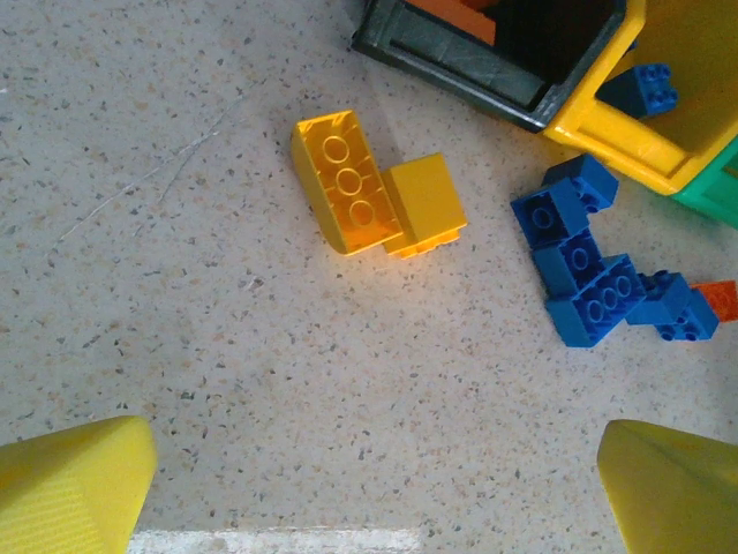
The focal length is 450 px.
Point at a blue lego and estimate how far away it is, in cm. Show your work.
Pixel: (595, 185)
Opposite edges: (558, 164), (613, 199)
Size in pixels = sqrt((613 - 558)^2 + (199 - 164)^2) = 65 px
Physical size ≈ 3.9 cm
Depth = focal length * physical size / size in pixels = 450 * 3.9 / 65 = 27.0 cm
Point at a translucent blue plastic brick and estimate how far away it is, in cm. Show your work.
Pixel: (551, 216)
Opposite edges: (522, 227), (580, 202)
Size in pixels = sqrt((580 - 522)^2 + (227 - 202)^2) = 63 px
Physical size ≈ 3.6 cm
Depth = focal length * physical size / size in pixels = 450 * 3.6 / 63 = 25.7 cm
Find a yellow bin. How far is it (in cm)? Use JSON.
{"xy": [662, 150], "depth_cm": 28.0}
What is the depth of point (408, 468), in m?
0.227
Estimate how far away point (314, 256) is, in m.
0.219
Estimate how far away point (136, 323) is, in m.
0.183
